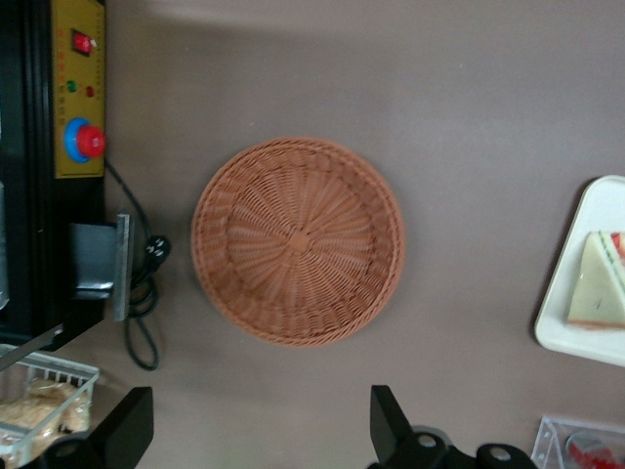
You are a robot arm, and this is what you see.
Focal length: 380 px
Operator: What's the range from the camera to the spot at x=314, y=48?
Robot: Roughly 52.0 cm.
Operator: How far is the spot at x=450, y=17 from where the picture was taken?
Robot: Roughly 50.3 cm.
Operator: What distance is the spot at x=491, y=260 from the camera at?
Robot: Roughly 56.1 cm.
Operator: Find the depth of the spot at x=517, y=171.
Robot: Roughly 53.5 cm.
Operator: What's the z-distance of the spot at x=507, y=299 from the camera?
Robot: Roughly 57.1 cm.
